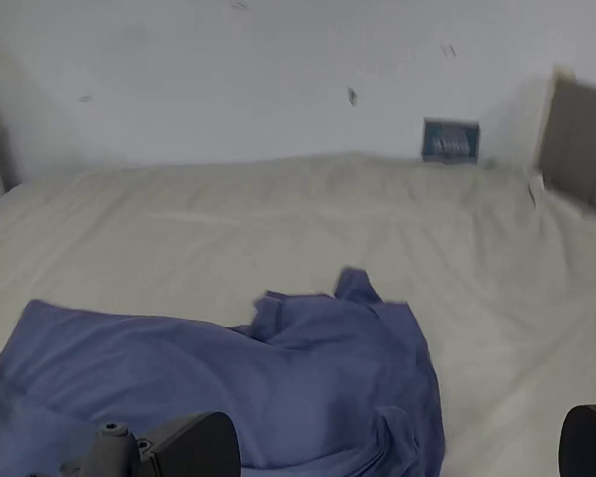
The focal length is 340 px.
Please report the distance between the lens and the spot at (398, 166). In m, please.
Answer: 1.011m
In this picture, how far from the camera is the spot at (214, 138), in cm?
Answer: 109.0cm
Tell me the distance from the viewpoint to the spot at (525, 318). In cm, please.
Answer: 39.4cm
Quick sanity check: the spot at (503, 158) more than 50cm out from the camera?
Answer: yes
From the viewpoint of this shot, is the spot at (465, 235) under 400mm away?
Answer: no
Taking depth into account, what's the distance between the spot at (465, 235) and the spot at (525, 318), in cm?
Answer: 24.6cm
